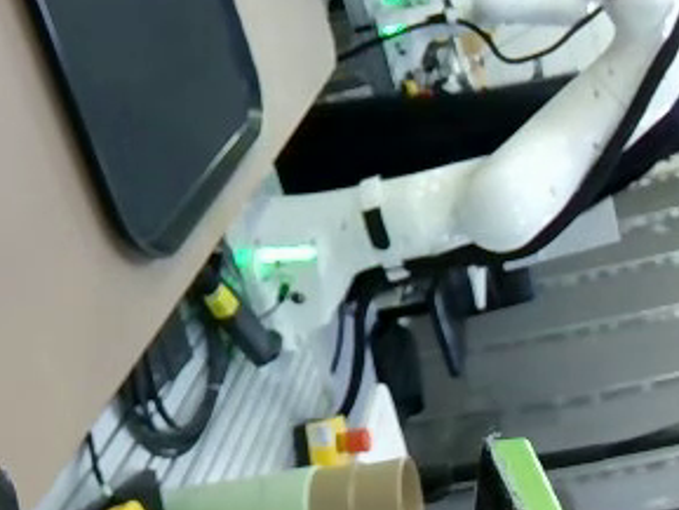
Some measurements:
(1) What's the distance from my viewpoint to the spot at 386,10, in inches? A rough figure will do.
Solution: Roughly 104 inches.
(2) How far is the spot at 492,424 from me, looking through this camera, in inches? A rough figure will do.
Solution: 165 inches, roughly.
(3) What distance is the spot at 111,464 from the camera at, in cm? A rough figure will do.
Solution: 75 centimeters, roughly.
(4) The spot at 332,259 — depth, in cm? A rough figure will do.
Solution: 113 centimeters, roughly.
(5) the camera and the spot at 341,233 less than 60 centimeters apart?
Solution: no
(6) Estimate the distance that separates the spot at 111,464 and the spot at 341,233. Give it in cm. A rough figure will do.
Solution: About 47 centimeters.
